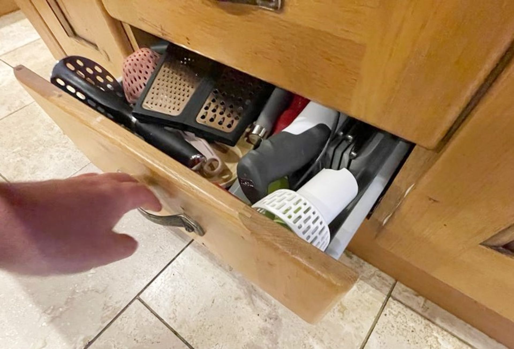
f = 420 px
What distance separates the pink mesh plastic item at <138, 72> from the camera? Roughly 64.0 cm from the viewpoint.
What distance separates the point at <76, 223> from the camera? Roughly 47.3 cm from the viewpoint.
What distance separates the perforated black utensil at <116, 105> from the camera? Roughly 61.3 cm from the viewpoint.
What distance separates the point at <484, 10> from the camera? Roughly 32.0 cm from the viewpoint.
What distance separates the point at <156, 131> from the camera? Roughly 59.4 cm from the viewpoint.
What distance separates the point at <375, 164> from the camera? Roughly 53.6 cm from the viewpoint.
